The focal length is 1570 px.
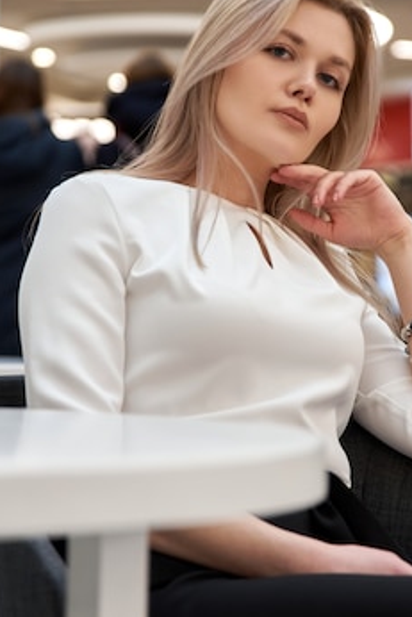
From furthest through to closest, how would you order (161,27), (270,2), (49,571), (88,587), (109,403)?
(161,27) → (270,2) → (109,403) → (49,571) → (88,587)

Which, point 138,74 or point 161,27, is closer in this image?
point 138,74

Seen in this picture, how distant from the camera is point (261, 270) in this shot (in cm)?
173

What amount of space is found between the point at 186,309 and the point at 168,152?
309mm

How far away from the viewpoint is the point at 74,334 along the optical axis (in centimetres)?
150

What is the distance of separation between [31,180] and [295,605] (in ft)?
11.1

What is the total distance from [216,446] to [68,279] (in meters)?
0.57

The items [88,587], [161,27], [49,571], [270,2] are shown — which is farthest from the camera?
[161,27]

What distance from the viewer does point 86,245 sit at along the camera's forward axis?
158cm

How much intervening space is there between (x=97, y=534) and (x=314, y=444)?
153 millimetres

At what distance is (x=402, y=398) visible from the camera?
70.9 inches

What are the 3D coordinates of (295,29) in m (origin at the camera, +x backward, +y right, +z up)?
(-1.81, 0.10, 0.32)

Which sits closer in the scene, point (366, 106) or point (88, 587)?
point (88, 587)

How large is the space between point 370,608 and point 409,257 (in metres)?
0.68

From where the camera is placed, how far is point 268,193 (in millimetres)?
1954

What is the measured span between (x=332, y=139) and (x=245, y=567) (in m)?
0.73

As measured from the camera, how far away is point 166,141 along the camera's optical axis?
6.06ft

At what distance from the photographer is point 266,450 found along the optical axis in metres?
0.98

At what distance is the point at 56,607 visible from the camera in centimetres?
120

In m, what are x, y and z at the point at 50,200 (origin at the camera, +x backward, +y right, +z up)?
(-1.64, -0.16, 0.11)

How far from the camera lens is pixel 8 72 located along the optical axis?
181 inches

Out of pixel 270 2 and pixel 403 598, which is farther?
pixel 270 2

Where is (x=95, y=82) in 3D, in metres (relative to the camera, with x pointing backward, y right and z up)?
(-15.97, -1.13, 2.30)
